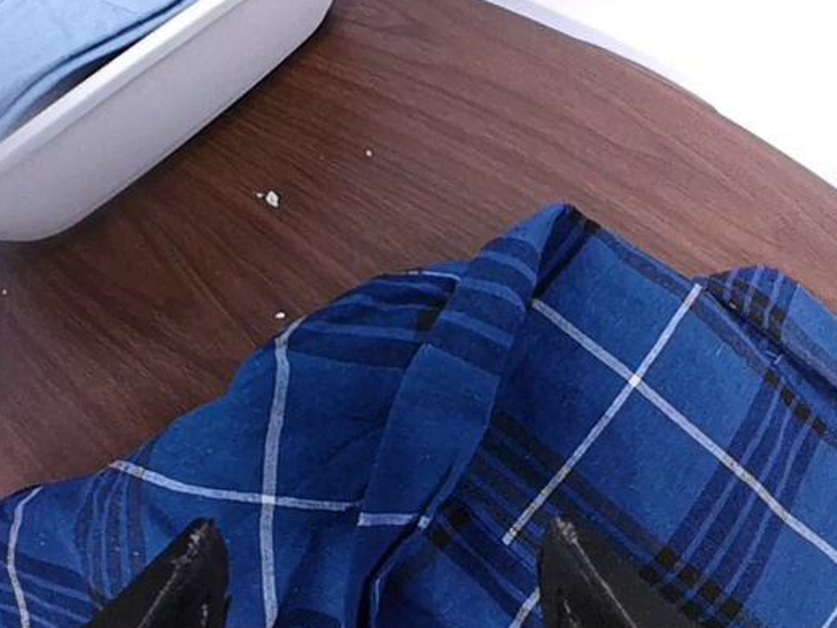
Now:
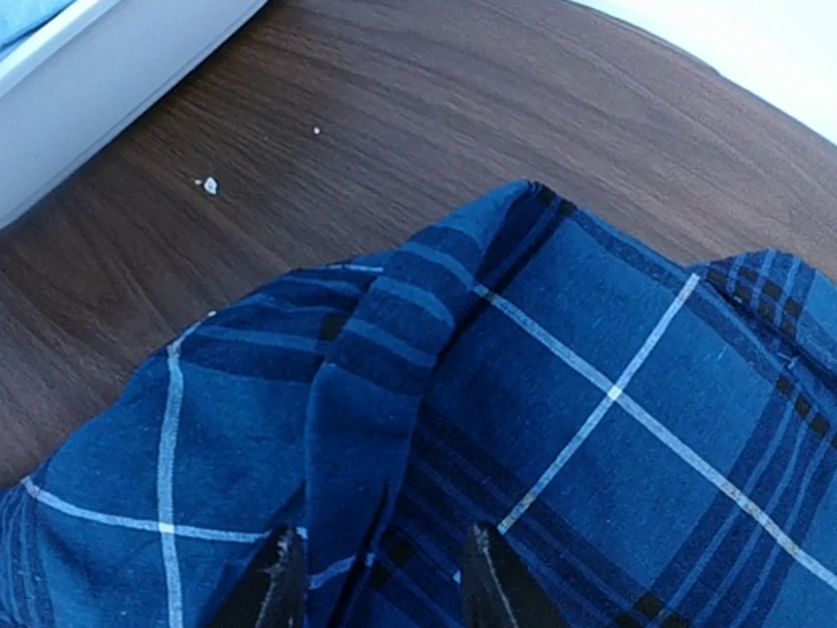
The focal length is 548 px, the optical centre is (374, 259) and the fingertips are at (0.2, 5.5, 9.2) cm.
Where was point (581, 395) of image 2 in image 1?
[608, 382]
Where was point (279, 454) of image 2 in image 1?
[373, 432]
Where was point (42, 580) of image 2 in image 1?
[141, 554]
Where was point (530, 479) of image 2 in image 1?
[566, 452]
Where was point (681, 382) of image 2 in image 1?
[688, 372]
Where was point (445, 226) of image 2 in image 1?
[510, 237]
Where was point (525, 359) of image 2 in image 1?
[561, 353]
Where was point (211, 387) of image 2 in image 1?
[318, 373]
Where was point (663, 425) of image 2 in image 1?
[674, 408]
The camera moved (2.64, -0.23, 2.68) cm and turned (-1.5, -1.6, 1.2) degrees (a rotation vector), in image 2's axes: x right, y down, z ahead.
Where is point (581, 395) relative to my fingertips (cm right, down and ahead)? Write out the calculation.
In image 1: (608, 382)
Lens distortion: too large to triangulate
Estimated depth ≈ 14.1 cm
Right of the camera ≈ 5.7 cm
Down from the camera ≈ 3.8 cm
Offset = (right, down, depth) - fingertips = (5.7, 3.8, 14.1) - (0.2, 5.5, 9.2) = (5.5, -1.7, 4.9) cm
Would the fingertips close on that exact spot? no
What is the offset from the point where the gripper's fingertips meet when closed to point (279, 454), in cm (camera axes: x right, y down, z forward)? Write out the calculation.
In image 1: (373, 432)
Lens distortion: small
Without the rotation = (373, 432) rotated by (1.5, 1.6, -1.2) degrees = (392, 416)
Shift in x = 392 - 279 = 113 px
Pixels from centre = 392 - 374 = 18 px
Depth = (focal length * move right - pixels from centre * move ahead) / shift = (548 * 2.64 - 18 * 2.68) / 113 = (1446.72 - 48.24) / 113 = 1398.48 / 113 = 12.4 cm
Right of the camera ≈ -2.3 cm
Down from the camera ≈ 4.7 cm
Offset = (right, down, depth) - fingertips = (-2.3, 4.7, 12.4) - (0.2, 5.5, 9.2) = (-2.5, -0.8, 3.2) cm
Would the fingertips close on that exact spot? no
